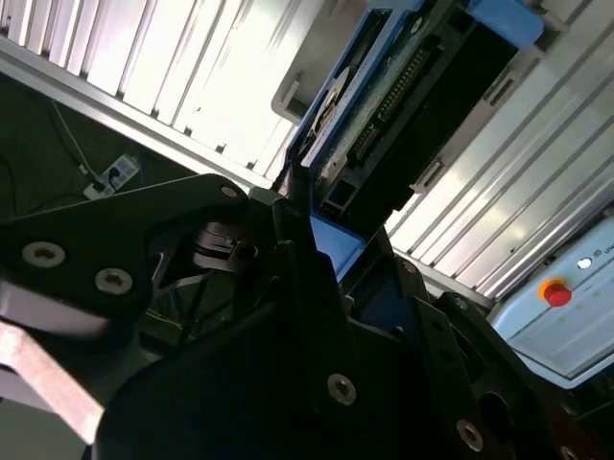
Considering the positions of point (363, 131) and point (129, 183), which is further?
point (129, 183)

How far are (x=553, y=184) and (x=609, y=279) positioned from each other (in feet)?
0.512

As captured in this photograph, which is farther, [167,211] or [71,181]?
[71,181]

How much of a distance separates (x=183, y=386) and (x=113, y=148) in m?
1.420

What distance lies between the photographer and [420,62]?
10.8 cm

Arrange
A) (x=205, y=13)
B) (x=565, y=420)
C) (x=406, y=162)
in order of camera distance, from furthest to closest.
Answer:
(x=205, y=13) → (x=406, y=162) → (x=565, y=420)

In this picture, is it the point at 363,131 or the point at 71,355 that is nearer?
the point at 71,355

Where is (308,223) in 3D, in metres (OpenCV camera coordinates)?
(0.001, -0.001, 0.112)

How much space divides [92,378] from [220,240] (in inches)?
1.94

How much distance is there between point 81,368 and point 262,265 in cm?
5.4

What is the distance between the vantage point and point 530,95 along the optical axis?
408 millimetres

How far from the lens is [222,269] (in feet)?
0.353

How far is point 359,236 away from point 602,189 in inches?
19.26

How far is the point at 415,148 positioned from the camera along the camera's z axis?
0.375 feet

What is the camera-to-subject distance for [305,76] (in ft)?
1.285

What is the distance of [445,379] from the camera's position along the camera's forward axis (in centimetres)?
7.8

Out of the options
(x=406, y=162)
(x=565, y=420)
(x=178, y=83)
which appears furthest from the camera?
(x=178, y=83)

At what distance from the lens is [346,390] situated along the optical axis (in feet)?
0.213

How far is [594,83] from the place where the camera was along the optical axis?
401 mm

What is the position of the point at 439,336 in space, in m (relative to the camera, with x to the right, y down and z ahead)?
(0.032, 0.026, 0.090)

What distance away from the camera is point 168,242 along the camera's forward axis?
9.1cm

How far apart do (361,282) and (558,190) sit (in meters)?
0.448

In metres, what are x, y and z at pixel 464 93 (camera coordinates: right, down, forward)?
(0.045, -0.038, 0.106)
